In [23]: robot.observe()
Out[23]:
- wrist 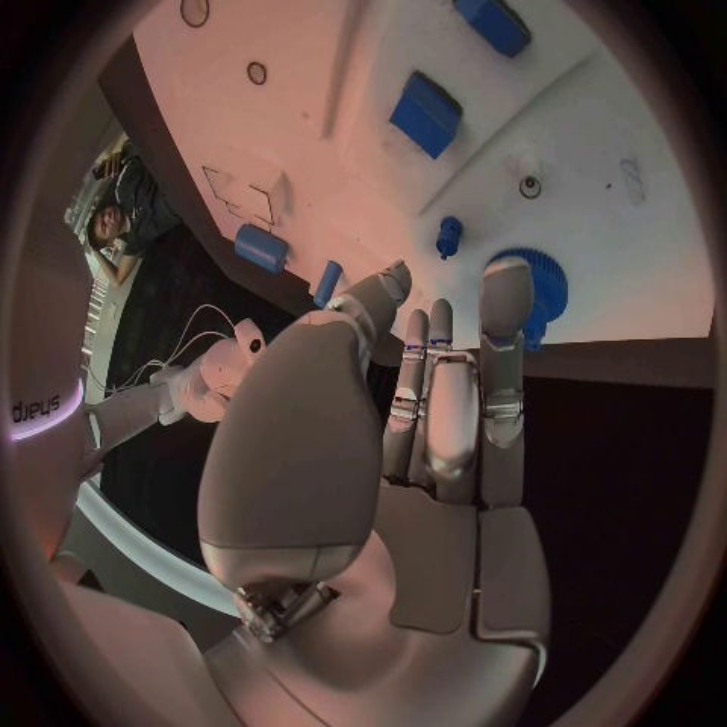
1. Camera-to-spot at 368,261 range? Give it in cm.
18.1
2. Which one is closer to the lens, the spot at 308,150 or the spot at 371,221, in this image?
spot at 308,150
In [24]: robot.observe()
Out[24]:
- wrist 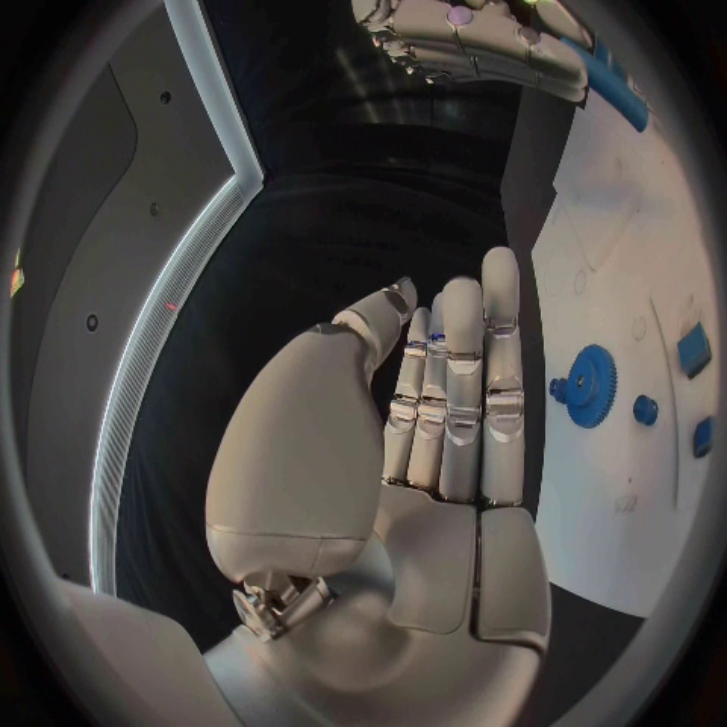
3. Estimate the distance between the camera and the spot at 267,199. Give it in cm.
106.7
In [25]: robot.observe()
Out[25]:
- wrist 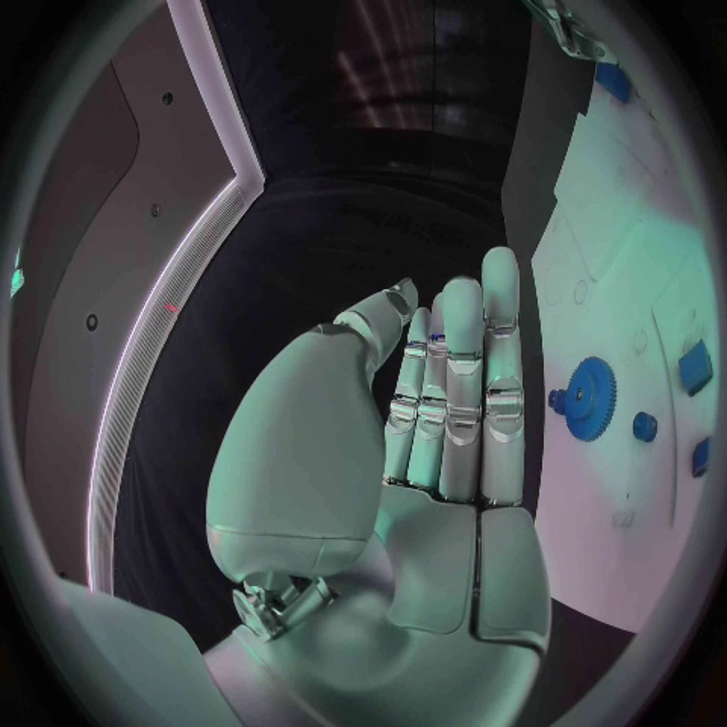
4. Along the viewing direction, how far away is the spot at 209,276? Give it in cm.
93.7
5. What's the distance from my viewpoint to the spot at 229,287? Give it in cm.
86.9
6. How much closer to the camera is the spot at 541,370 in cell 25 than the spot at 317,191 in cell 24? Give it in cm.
76.5
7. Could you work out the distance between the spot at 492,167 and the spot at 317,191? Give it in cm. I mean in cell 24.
93.5
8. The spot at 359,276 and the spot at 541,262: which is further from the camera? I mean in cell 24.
spot at 359,276
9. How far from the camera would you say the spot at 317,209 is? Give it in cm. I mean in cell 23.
14.7
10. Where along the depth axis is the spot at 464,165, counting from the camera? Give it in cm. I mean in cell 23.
7.2
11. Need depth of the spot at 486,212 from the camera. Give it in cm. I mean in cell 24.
74.0
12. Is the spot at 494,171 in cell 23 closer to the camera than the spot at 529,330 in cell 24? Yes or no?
Yes
